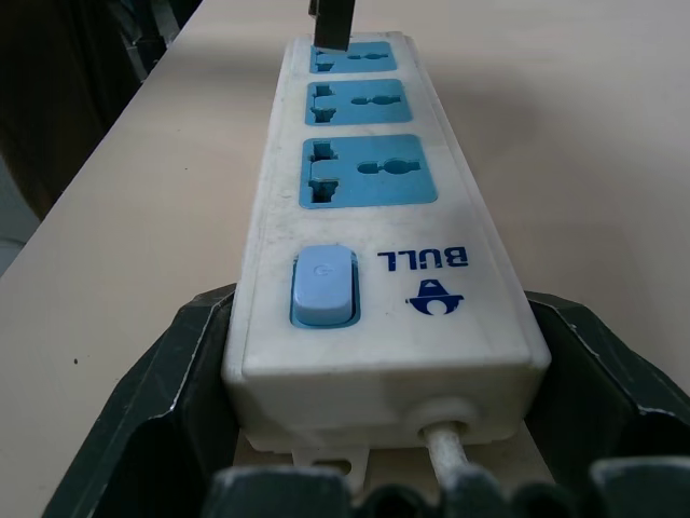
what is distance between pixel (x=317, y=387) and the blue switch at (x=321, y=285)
0.017 m

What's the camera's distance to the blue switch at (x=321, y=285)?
0.074 m

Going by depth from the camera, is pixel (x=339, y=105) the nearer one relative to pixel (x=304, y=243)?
No

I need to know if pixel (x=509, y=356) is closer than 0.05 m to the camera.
No

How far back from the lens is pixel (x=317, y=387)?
0.069 m

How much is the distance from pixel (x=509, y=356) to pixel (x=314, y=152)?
0.072 m

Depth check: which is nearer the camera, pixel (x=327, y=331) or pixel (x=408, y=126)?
Pixel (x=327, y=331)

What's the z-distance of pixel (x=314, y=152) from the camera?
0.113 m

